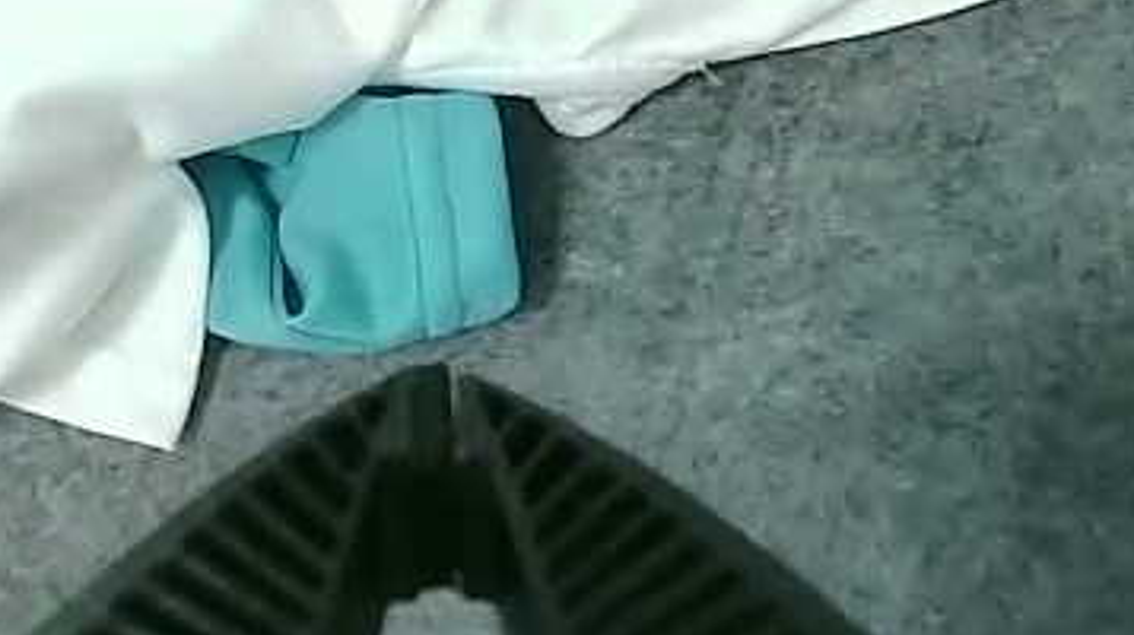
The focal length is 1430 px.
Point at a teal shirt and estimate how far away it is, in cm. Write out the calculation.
Location: (366, 227)
Edges: (212, 244), (514, 203)
Span in the image = √((514 − 212)² + (244 − 203)²) = 305 px
True span ≈ 5.8 cm
Depth = focal length × true span ÷ span in the image = 1430 × 5.8 ÷ 305 = 27.2 cm
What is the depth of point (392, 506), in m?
0.119
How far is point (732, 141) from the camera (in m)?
0.264
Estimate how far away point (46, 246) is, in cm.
24.9
